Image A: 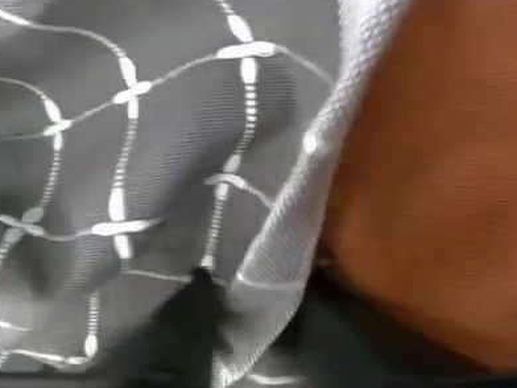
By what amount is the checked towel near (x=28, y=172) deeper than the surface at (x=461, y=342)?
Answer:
around 3.1 cm
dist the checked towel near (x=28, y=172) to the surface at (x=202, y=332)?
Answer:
around 8.1 cm
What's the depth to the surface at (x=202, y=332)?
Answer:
around 7.1 cm
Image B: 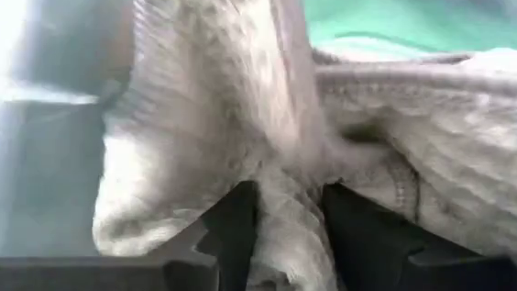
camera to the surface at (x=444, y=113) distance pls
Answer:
around 8.1 cm
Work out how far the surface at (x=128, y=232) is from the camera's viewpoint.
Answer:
around 9.2 cm
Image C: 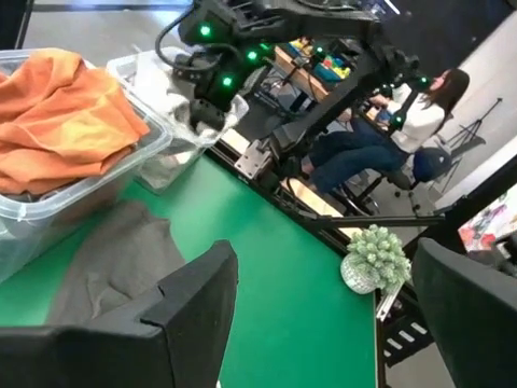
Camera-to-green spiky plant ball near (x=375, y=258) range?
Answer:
around 80.2 cm
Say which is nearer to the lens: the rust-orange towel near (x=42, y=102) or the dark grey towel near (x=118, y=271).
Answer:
the rust-orange towel
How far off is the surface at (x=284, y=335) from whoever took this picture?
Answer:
around 60.3 cm
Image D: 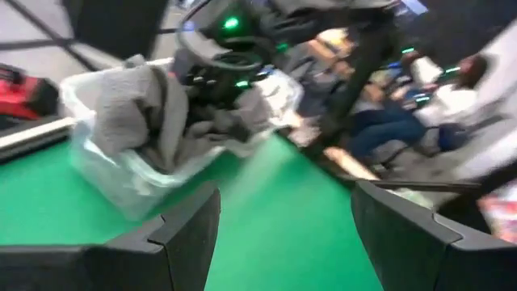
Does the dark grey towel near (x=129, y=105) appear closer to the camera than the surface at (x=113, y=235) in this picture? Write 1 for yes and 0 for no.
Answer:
1
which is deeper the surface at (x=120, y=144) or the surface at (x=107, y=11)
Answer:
the surface at (x=107, y=11)
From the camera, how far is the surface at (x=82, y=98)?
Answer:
around 37.7 cm
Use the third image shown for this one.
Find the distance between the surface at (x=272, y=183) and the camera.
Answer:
around 81.6 cm
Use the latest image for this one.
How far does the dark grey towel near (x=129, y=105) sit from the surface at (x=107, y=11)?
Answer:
around 171.6 cm
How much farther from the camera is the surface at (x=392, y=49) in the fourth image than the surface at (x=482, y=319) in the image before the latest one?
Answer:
42.6 cm
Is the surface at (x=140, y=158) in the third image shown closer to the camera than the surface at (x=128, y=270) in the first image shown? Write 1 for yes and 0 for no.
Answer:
0
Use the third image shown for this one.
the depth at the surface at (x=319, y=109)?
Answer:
around 70.5 cm
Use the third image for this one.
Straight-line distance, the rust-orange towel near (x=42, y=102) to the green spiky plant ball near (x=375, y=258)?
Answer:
around 69.7 cm
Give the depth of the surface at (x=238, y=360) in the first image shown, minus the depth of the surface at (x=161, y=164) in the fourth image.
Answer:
-27.0 cm
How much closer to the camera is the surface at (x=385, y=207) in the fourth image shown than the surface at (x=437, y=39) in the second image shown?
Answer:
8.6 cm
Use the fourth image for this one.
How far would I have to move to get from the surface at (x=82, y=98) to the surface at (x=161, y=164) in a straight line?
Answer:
around 15.8 cm
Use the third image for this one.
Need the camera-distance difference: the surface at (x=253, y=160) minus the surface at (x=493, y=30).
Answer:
around -273.9 cm
